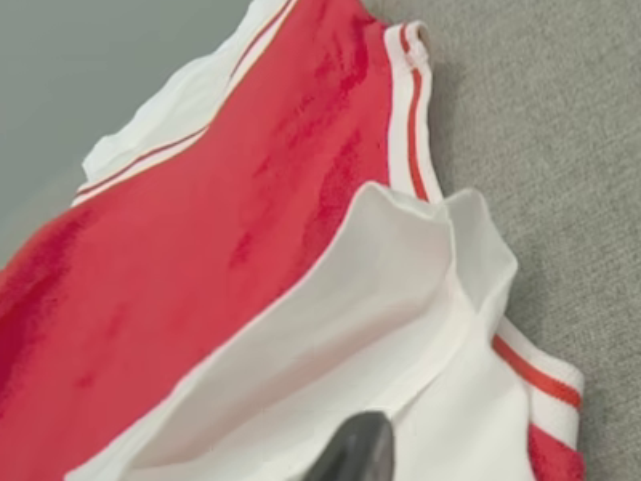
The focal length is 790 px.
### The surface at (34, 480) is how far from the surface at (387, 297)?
17.3 cm

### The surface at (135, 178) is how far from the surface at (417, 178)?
15.4 cm

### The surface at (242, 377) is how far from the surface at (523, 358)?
6.2 cm

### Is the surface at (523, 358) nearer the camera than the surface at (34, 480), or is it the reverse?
The surface at (523, 358)

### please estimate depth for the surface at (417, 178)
22.9 cm

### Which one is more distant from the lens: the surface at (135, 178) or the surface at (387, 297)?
The surface at (135, 178)

